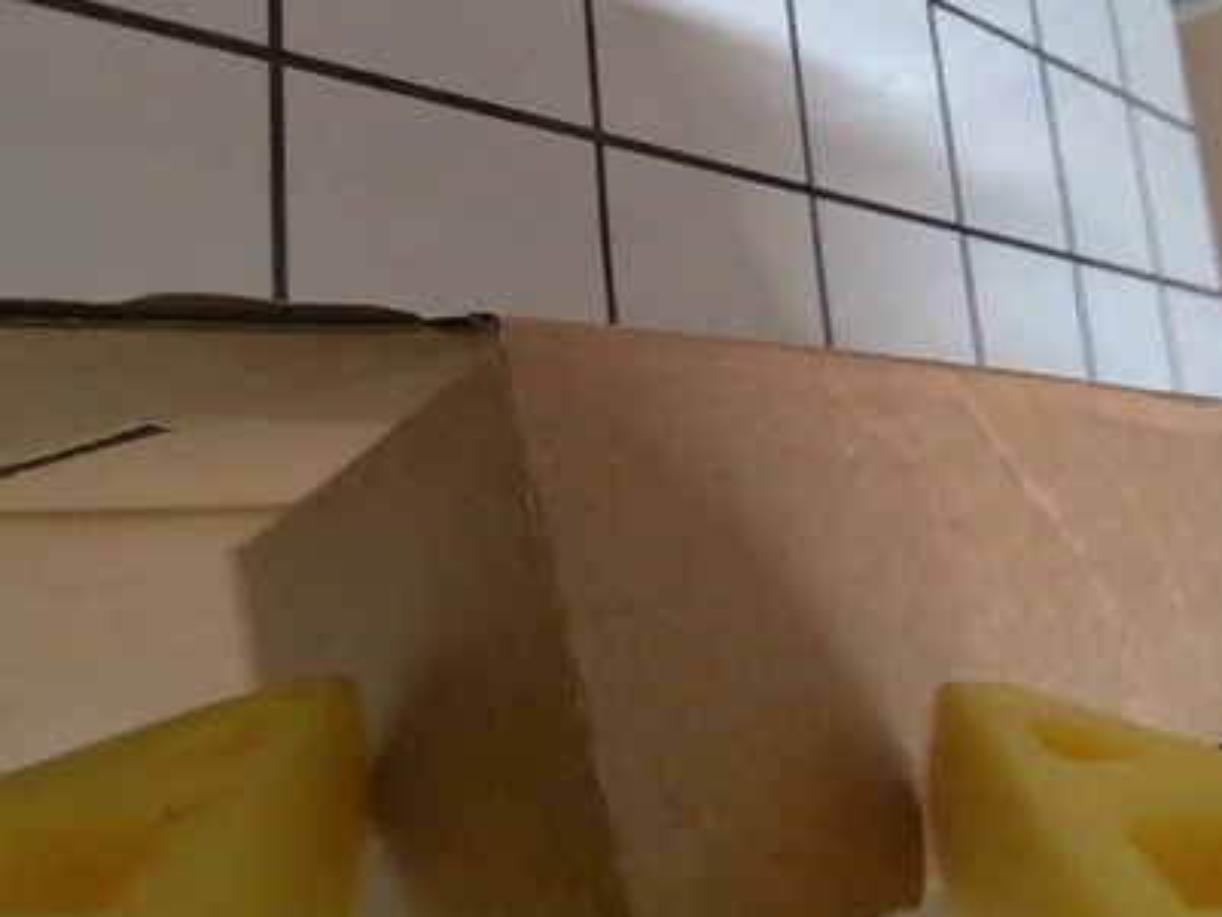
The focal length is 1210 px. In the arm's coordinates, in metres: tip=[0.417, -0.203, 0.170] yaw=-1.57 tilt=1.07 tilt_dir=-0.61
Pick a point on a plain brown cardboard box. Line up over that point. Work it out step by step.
Plain brown cardboard box: at (650, 589)
Going straight down, the gripper lands at: (645, 738)
Error right in the image ≈ -0.011 m
Error up in the image ≈ 0.010 m
Image right, in the arm's axes = (cos(yaw), sin(yaw)) = (cos(-1.57), sin(-1.57)) = (0.001, -1.000)
Image up, in the arm's axes = (-sin(yaw), cos(yaw)) = (1.000, 0.001)
Move = error right * image right + error up * image up = -0.011 * (0.001, -1.000) + 0.010 * (1.000, 0.001) = (0.010, 0.011) m
Goal = tip + move = (0.417, -0.203) + (0.010, 0.011) = (0.427, -0.192) m
Distance to move = sqrt(0.010^2 + 0.011^2) = 0.015 m
Lined up already (within 0.02 m)? 0.015 < 0.02, so yes
